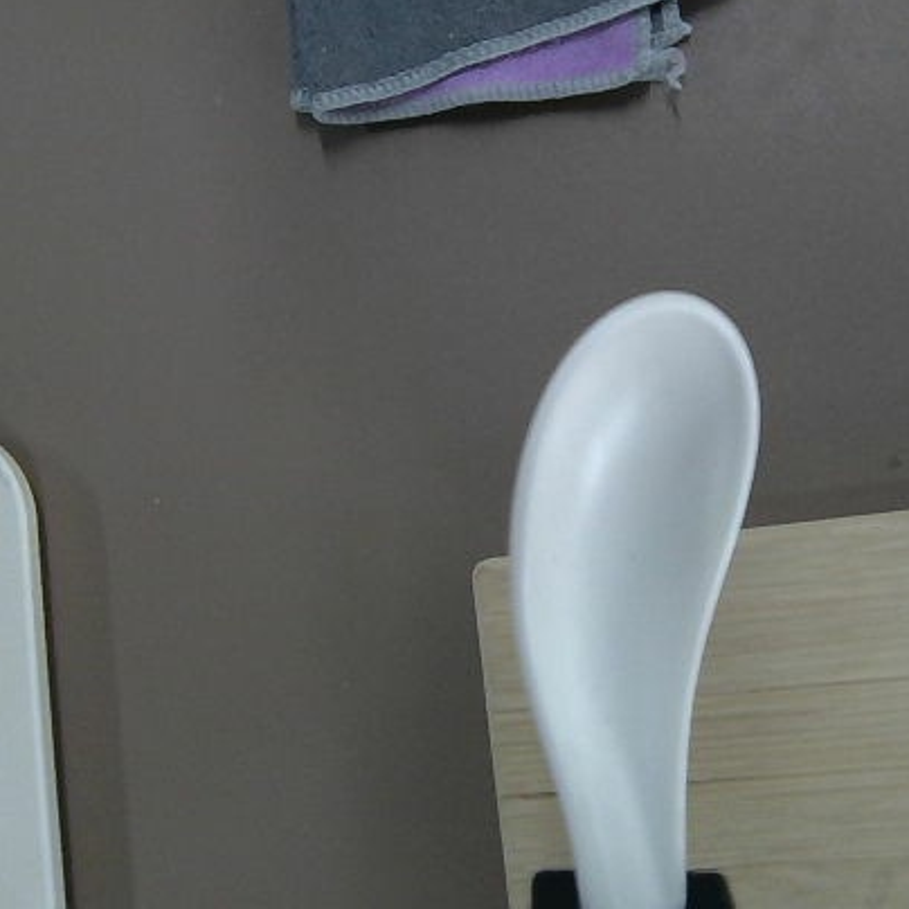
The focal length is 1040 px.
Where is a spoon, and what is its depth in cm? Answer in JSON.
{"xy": [635, 471], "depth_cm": 16.7}
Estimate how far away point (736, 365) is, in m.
0.242
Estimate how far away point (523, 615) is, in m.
0.157
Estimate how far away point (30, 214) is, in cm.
34.5
